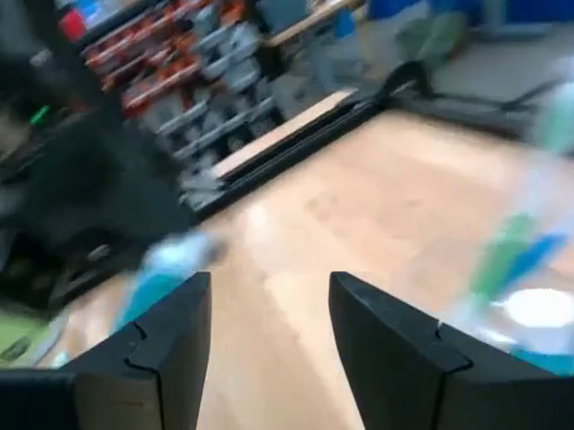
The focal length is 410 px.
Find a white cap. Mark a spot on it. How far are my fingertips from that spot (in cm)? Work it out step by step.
Where the fingertips would meet: at (270, 286), depth ≈ 10.9 cm
White cap: at (542, 309), depth ≈ 17.6 cm
Forward = object depth - fingertip depth = 17.6 - 10.9 = 6.7 cm
Right of the fingertips ≈ 12.6 cm
Down from the fingertips ≈ 2.2 cm
Total distance = √(forward² + right² + down²) = √(6.7² + 12.6² + 2.2²) = 14.4 cm
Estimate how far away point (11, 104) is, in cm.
17.7
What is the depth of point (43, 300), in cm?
22.6
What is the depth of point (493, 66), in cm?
225.5
